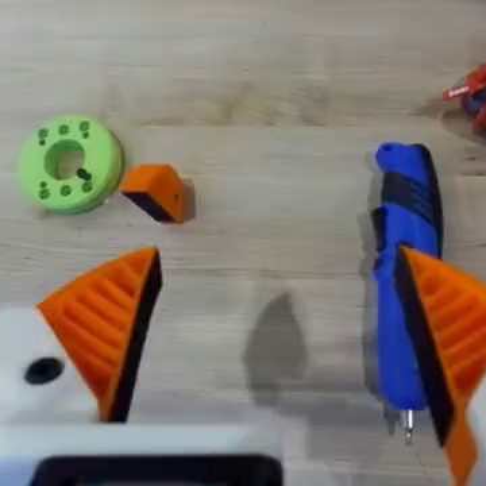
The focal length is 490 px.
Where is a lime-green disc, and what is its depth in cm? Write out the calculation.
Position in the image: (73, 195)
Edges: (34, 200), (106, 128)
Span in the image = sqrt((106 - 34)^2 + (200 - 128)^2) = 102 px
Actual span: about 8.7 cm
Depth = focal length * actual span / span in the image = 490 * 8.7 / 102 = 41.8 cm
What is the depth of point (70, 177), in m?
0.446
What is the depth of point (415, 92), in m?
0.440
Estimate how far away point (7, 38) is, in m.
0.488
